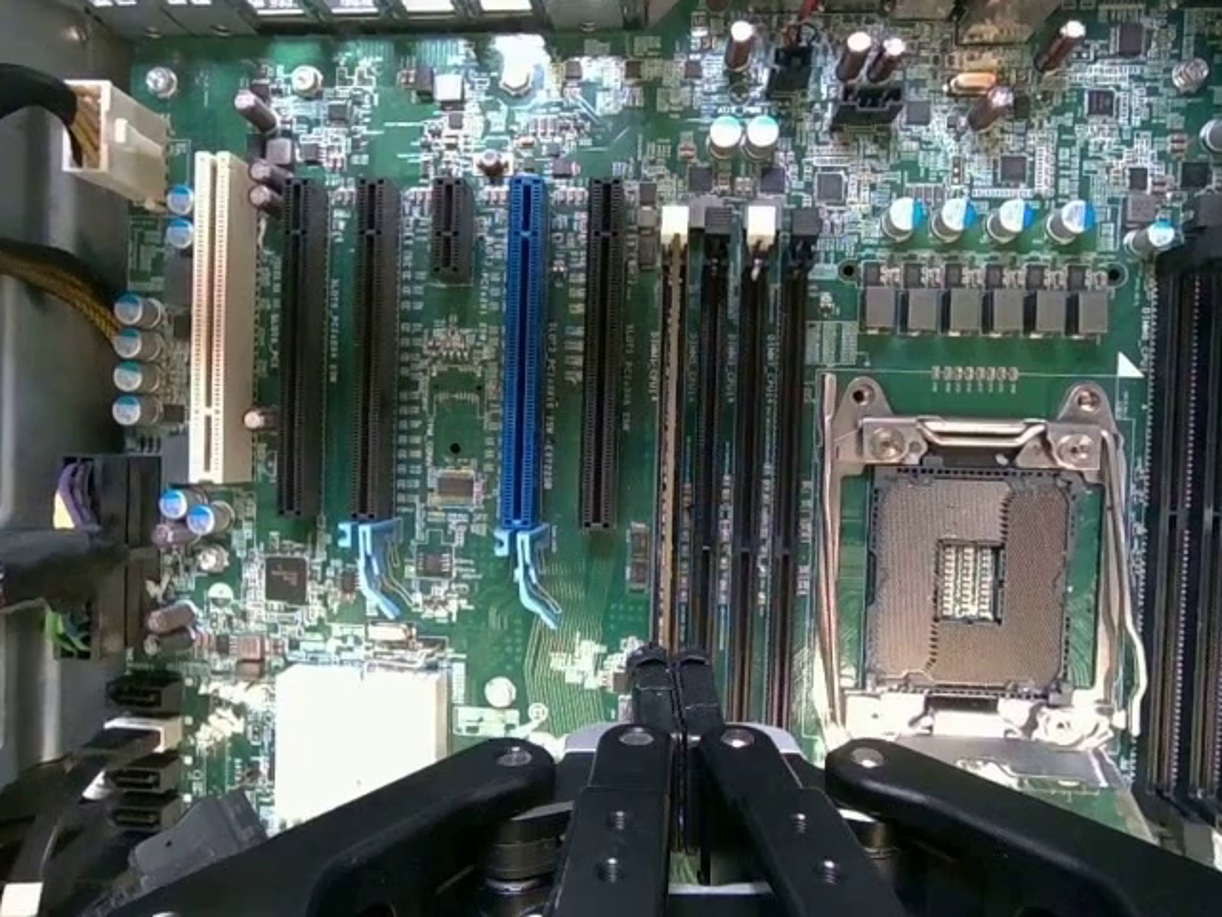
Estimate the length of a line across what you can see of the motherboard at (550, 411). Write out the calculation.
Real size ≈ 27.0 cm
Edge pixels: (115, 408), (1150, 417)
Size in pixels = √((1150 − 115)² + (417 − 408)²) = 1035 px
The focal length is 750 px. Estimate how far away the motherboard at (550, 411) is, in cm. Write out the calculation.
Depth = focal length × real size / size in pixels = 750 × 27.0 / 1035 = 19.6 cm
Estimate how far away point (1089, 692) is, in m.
0.189
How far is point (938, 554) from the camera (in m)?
0.192
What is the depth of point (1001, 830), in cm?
8.5
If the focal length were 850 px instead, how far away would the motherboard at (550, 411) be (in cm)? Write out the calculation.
Depth = focal length × real size / size in pixels = 850 × 27.0 / 1035 = 22.2 cm
